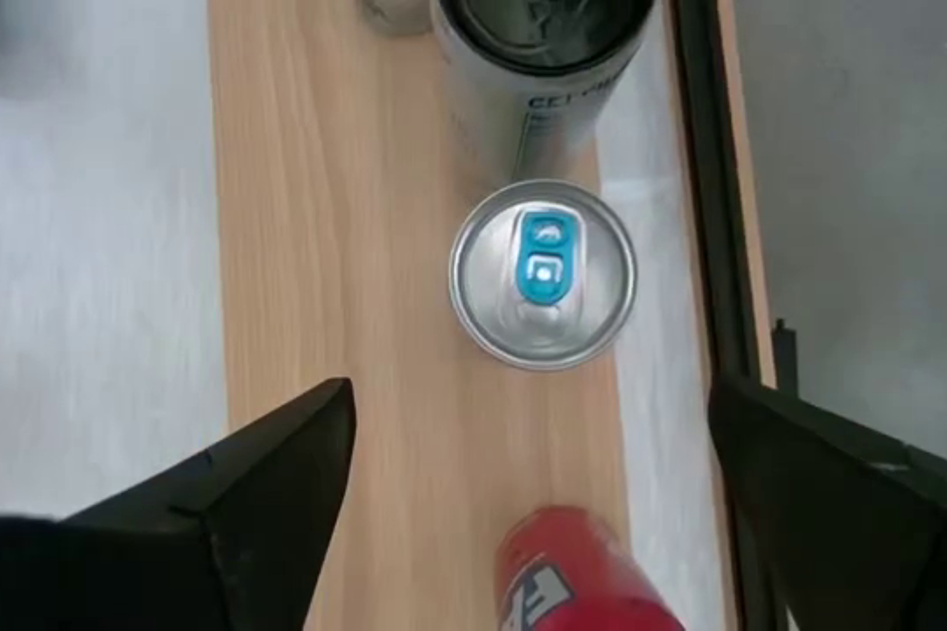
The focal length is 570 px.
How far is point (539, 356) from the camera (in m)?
0.154
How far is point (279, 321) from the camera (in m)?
0.290
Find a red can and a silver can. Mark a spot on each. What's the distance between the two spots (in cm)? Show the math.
Red can: at (574, 586), depth ≈ 19.0 cm
Silver can: at (542, 277), depth ≈ 15.5 cm
Gap in the image plane ≈ 10.2 cm
Depth gap = 19.0 − 15.5 = 3.5 cm
Total distance = √(gap in the image plane² + depth gap²) = √(10.2² + 3.5²) = 10.8 cm
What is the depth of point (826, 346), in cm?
113.9
